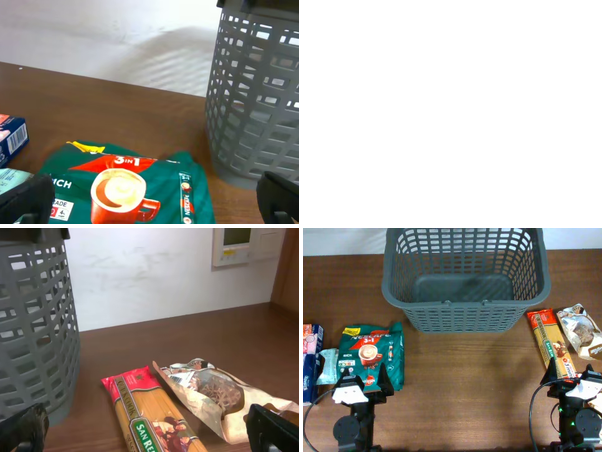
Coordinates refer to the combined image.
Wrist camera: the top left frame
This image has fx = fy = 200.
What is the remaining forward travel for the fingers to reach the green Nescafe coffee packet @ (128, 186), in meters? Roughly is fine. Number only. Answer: 0.09
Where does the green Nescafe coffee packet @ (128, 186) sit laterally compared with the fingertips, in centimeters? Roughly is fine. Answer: 3 left
